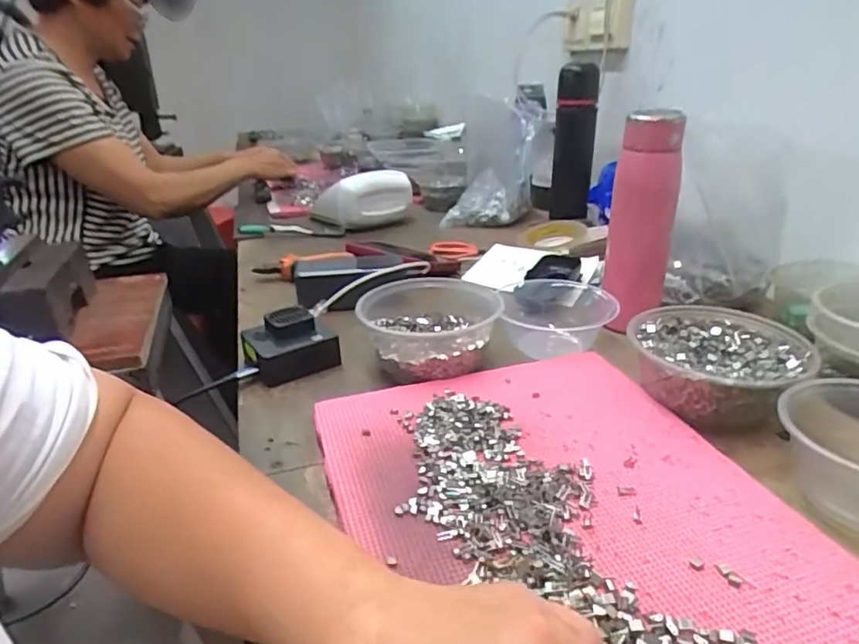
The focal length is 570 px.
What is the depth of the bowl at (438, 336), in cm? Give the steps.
Opposite edges: (355, 309), (503, 309)
Actual size ~ 14.5 cm
Size in pixels = 503 - 355 = 148 px
Depth = focal length * actual size / size in pixels = 570 * 14.5 / 148 = 55.8 cm
